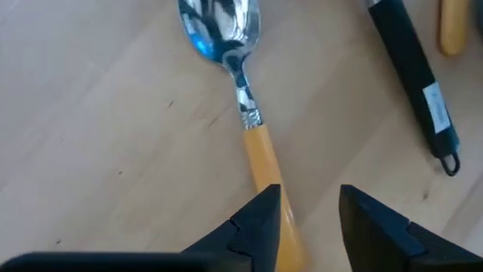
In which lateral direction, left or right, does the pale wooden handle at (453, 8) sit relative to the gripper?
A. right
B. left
A. right
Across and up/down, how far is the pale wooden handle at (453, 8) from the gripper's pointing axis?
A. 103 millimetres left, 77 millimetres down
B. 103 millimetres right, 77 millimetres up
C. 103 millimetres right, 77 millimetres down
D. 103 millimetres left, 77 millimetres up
B. 103 millimetres right, 77 millimetres up
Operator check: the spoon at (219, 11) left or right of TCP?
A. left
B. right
A. left
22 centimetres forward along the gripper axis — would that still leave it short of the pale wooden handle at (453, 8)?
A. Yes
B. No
B. No
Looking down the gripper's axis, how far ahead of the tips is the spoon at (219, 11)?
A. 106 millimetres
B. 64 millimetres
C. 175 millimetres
B. 64 millimetres
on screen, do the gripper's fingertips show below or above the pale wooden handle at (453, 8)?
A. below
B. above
A. below
